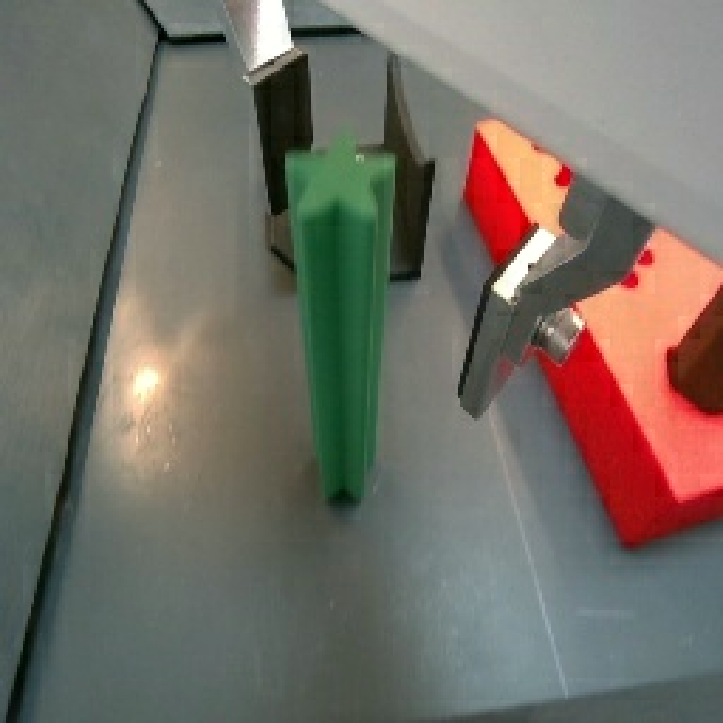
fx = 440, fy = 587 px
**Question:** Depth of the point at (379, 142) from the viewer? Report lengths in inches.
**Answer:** Somewhere near 15.6 in.

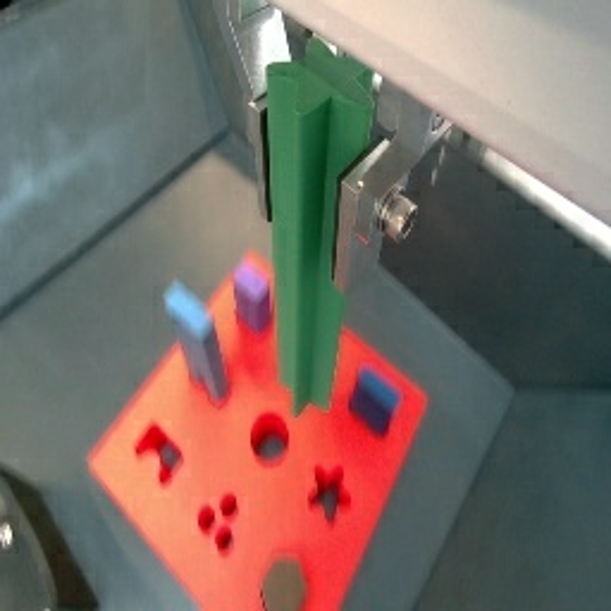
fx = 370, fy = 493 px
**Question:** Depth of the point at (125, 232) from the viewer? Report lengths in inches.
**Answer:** Somewhere near 19.9 in.

